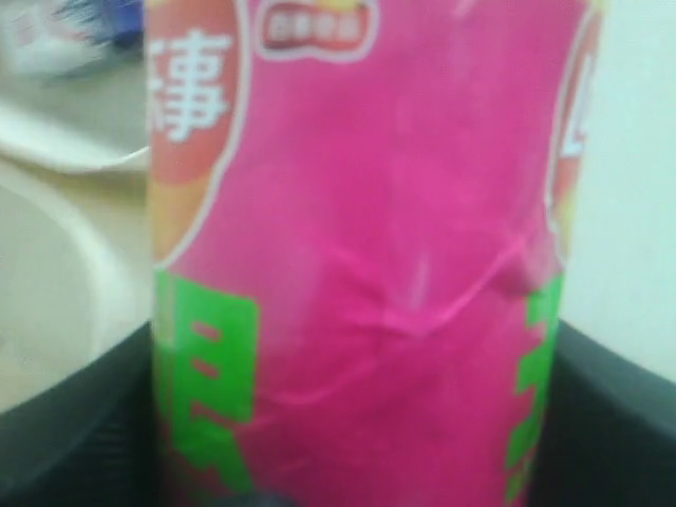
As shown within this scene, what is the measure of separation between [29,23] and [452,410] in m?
0.375

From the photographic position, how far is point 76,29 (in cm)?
30.8

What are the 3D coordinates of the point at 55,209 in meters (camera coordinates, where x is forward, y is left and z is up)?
(0.218, 0.117, 0.008)

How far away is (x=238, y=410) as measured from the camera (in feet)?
0.234

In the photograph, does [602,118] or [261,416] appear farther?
[602,118]

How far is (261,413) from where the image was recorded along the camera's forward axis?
71 millimetres

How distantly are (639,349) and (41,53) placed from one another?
1.277ft

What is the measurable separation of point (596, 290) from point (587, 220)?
41 millimetres

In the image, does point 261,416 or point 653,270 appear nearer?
point 261,416

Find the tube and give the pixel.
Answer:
(371,264)

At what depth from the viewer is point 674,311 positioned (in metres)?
0.294

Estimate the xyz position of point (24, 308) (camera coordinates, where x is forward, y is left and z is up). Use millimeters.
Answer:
(370, 219, -56)

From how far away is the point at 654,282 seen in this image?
297 millimetres

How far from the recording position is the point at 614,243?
0.989ft

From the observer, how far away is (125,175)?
8.83 inches

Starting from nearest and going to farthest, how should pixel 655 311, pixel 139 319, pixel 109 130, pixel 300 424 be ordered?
pixel 300 424 → pixel 139 319 → pixel 655 311 → pixel 109 130

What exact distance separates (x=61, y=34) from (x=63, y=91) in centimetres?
6.0

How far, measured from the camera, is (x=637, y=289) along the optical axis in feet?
0.979
